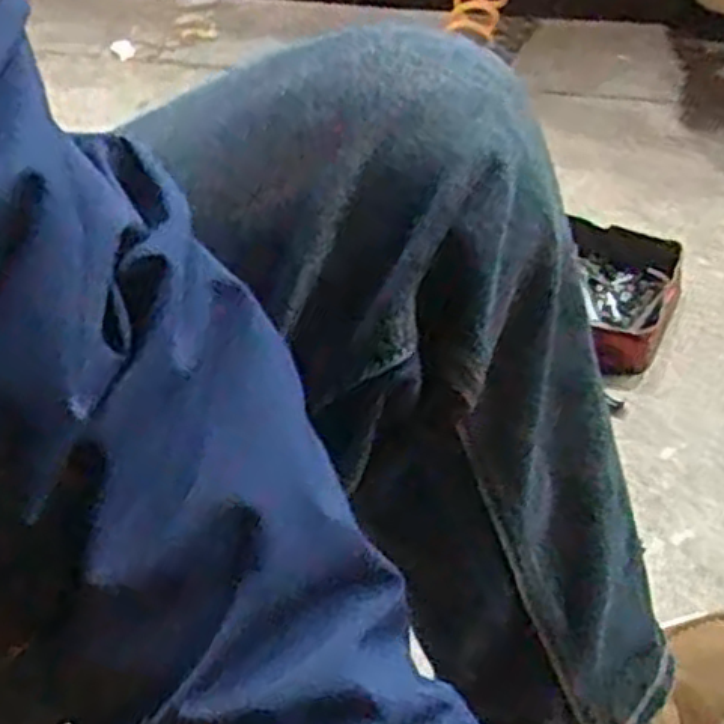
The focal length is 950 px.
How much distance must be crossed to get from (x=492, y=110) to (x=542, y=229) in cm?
5.0

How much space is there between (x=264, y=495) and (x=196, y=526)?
23 mm

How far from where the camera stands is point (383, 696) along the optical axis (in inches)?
11.74

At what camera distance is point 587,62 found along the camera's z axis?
4.282 ft

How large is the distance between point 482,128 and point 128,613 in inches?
7.86

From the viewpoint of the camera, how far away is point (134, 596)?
0.30 meters

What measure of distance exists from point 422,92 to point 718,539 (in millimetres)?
568

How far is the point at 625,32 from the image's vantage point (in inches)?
51.87

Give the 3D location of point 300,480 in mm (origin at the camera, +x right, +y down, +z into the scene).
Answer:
(-20, 39, 309)

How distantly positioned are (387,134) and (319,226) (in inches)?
1.56

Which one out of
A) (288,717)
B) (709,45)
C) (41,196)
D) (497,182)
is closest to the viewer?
(41,196)

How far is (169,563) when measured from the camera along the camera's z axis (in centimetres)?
29.8

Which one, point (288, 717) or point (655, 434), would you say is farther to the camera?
point (655, 434)

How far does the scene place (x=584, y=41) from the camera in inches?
51.83

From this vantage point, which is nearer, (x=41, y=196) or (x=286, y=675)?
(x=41, y=196)

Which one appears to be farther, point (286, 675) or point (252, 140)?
point (252, 140)

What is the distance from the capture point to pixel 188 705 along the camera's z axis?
289 mm

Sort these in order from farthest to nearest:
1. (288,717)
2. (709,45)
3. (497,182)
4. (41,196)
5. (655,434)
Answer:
1. (709,45)
2. (655,434)
3. (497,182)
4. (288,717)
5. (41,196)

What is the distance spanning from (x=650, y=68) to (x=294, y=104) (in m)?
1.04

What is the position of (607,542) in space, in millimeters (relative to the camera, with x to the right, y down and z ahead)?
(122, 90, 463)

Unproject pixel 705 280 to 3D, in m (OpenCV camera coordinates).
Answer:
(0.350, -0.083, 0.963)

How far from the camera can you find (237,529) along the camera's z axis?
0.30 metres

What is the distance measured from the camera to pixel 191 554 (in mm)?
297
